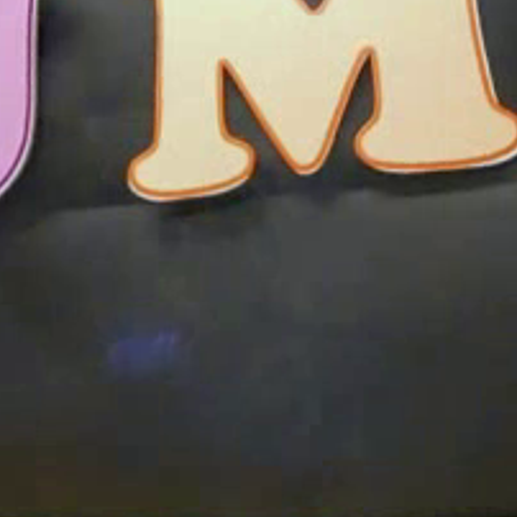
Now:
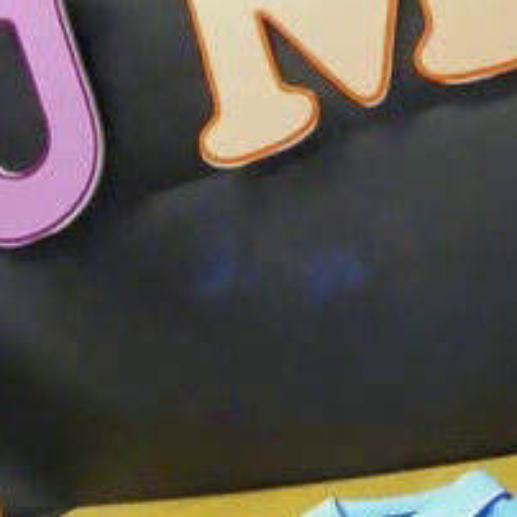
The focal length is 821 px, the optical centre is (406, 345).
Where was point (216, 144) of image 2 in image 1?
[145, 175]
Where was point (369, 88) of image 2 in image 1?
[306, 157]
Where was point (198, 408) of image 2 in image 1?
[43, 431]
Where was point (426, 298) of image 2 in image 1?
[302, 363]
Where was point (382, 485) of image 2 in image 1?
out of view
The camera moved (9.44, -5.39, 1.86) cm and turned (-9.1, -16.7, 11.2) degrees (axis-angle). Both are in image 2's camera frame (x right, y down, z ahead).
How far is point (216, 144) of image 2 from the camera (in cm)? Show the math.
In image 1: (145, 175)
Lens distortion: too large to triangulate
Estimated depth ≈ 70.5 cm
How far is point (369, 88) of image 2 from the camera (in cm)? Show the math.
In image 1: (306, 157)
Lens distortion: too large to triangulate
Estimated depth ≈ 65.9 cm
